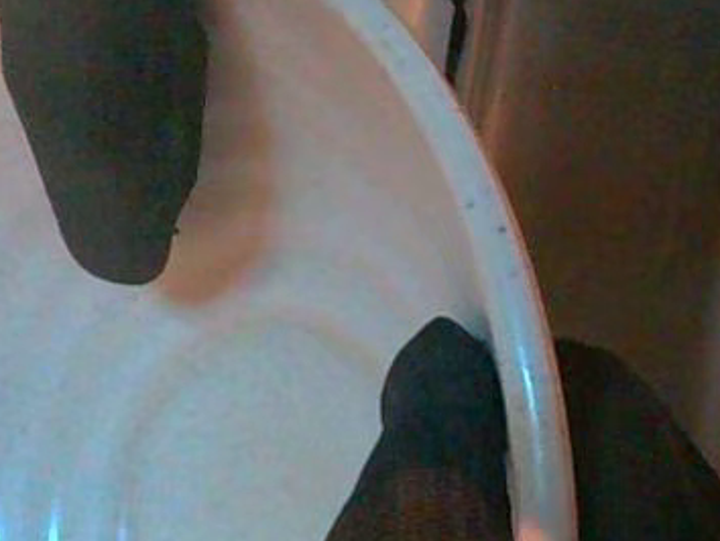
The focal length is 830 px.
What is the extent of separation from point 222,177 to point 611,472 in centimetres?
9.2

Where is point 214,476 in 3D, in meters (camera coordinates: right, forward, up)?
(-0.026, 0.151, -0.038)

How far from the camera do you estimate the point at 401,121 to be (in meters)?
0.089

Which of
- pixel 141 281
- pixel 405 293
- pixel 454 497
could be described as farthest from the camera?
pixel 141 281

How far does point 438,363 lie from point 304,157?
0.054m

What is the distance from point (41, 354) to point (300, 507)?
0.225 feet

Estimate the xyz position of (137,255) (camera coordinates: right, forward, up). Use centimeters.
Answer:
(-3.6, 13.7, 0.2)

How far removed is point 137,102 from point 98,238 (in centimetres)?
2.8

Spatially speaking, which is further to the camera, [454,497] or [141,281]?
[141,281]

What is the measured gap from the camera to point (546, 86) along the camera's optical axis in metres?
0.478

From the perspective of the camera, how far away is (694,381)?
458 mm

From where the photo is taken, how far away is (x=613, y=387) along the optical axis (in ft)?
0.236

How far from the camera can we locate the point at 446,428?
7.0 cm

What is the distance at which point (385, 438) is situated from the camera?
7.5 centimetres

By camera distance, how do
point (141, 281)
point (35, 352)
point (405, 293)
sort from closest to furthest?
point (405, 293) → point (141, 281) → point (35, 352)

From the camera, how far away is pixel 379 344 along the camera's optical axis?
0.124 metres

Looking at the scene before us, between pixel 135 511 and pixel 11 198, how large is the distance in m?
0.065

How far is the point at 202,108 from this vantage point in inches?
4.97

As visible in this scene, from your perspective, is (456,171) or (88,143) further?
(88,143)

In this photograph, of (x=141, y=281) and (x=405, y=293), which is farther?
(x=141, y=281)

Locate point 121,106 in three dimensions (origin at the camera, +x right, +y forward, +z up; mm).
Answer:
(-33, 121, 23)

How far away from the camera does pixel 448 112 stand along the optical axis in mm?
76

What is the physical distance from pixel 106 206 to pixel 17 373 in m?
0.060
